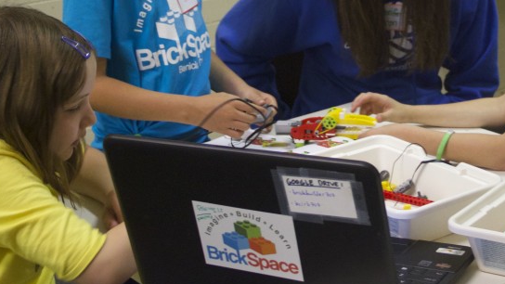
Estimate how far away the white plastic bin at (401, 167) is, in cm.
171.6
